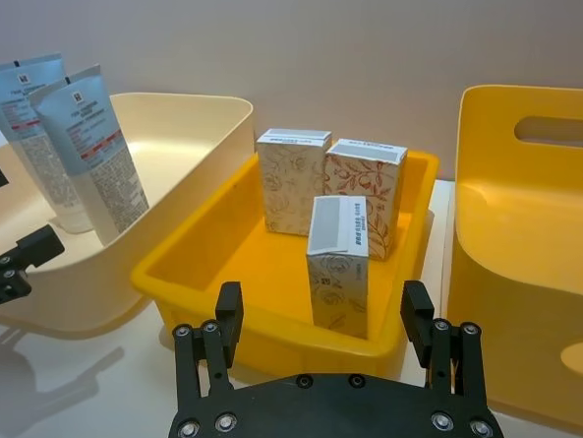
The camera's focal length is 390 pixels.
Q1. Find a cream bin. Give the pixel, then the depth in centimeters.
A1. x=195, y=143, 57.3 cm

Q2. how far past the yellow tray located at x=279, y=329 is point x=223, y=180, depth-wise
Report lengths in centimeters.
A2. Point x=223, y=180 is 20.7 cm farther back.

